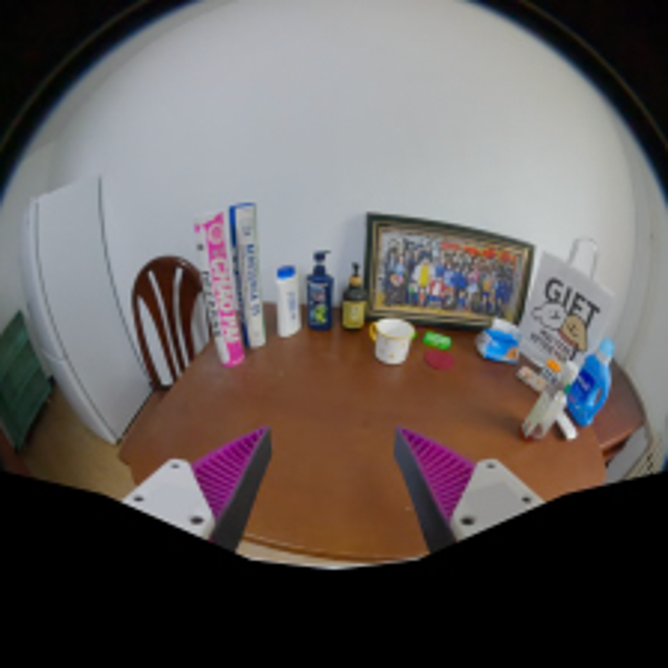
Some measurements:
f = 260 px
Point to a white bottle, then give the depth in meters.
(287, 302), 0.71 m

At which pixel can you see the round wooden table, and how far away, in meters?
(329, 433), 0.48 m

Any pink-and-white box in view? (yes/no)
Yes.

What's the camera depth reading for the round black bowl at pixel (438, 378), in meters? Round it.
I don't see a round black bowl.

